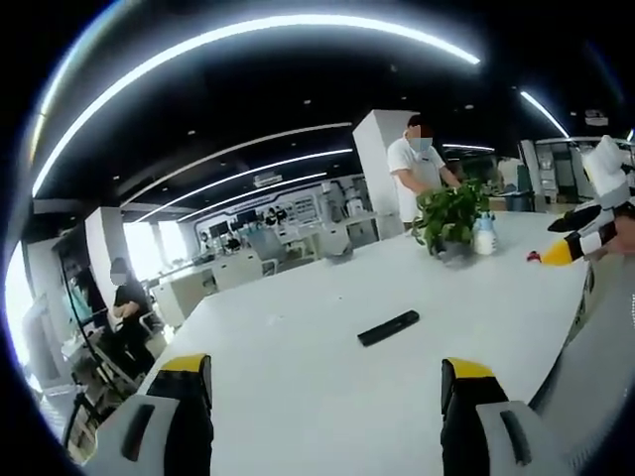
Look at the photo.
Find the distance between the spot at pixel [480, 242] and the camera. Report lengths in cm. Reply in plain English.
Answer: The spot at pixel [480, 242] has a depth from the camera of 64.1cm.
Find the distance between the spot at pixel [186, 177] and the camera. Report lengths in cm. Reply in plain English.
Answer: The spot at pixel [186, 177] has a depth from the camera of 354.8cm.
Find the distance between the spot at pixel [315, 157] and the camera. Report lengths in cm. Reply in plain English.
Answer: The spot at pixel [315, 157] has a depth from the camera of 484.6cm.
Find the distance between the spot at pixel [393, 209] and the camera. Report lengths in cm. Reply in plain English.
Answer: The spot at pixel [393, 209] has a depth from the camera of 318.2cm.
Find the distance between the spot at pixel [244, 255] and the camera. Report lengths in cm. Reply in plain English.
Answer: The spot at pixel [244, 255] has a depth from the camera of 262.7cm.
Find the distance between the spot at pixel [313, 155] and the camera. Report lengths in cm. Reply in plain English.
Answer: The spot at pixel [313, 155] has a depth from the camera of 471.1cm.
